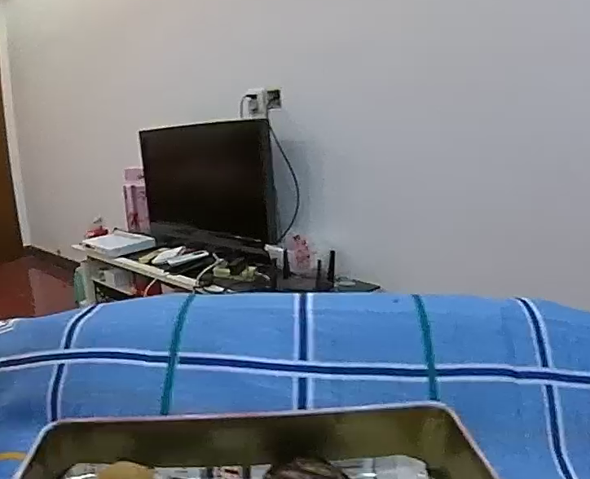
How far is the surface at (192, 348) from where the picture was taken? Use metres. 0.30
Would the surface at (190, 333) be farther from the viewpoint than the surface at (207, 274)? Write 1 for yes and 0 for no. 0
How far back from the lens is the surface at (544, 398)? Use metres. 0.27
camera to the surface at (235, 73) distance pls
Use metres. 1.91
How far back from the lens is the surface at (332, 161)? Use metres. 1.68
